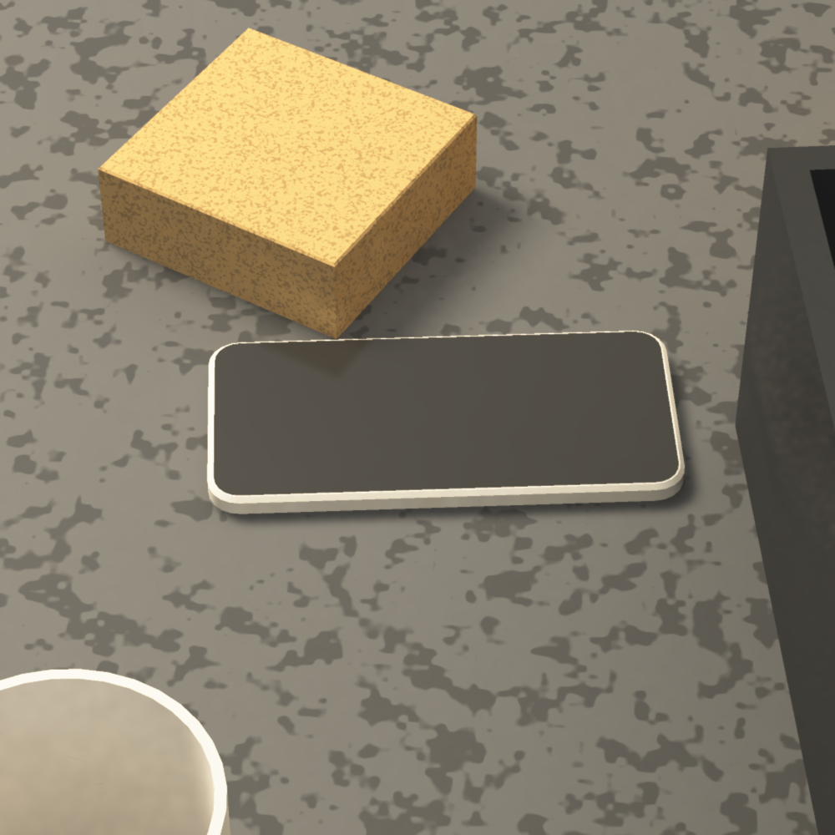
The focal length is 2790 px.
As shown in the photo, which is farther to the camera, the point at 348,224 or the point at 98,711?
the point at 348,224

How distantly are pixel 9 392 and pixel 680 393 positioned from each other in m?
0.227

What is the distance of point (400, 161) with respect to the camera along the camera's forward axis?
38.43 inches

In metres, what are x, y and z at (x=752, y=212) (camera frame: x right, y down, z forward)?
(0.122, -0.074, 1.011)

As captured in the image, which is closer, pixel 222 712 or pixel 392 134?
pixel 222 712

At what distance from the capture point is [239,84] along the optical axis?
1006 mm

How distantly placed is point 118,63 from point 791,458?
0.363 metres

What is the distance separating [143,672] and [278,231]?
173mm

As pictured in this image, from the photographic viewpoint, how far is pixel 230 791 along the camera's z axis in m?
0.826

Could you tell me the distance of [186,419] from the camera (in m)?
0.935

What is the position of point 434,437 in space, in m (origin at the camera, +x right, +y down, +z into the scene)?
(0.006, 0.006, 0.918)

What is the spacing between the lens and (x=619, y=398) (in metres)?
0.931

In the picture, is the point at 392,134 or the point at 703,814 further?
the point at 392,134

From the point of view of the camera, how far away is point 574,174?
1.026 metres

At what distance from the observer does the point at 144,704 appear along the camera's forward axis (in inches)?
27.93

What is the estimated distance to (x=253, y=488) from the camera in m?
0.902

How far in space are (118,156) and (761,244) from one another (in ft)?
0.793

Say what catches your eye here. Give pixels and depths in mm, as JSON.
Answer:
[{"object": "phone", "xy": [442, 422], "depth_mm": 923}]
